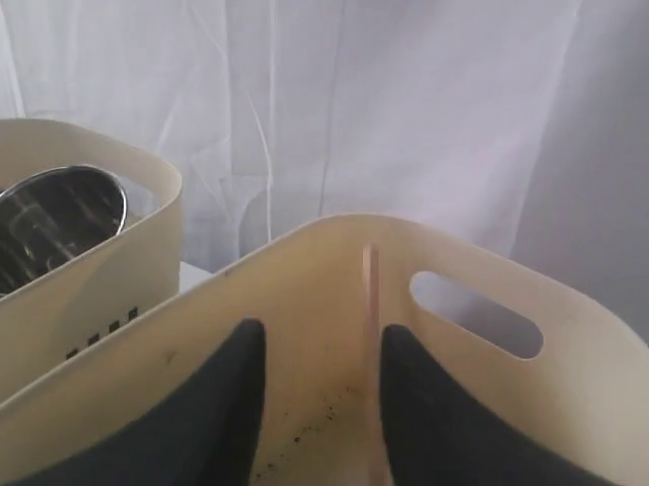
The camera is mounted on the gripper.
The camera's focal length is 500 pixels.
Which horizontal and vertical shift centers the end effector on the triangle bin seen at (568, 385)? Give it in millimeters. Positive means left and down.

-123, 90

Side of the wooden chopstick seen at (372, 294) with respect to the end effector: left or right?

right

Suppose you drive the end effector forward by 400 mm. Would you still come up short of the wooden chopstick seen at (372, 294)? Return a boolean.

False

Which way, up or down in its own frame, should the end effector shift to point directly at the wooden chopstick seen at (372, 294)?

down

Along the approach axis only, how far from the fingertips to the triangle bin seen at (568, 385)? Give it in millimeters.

102

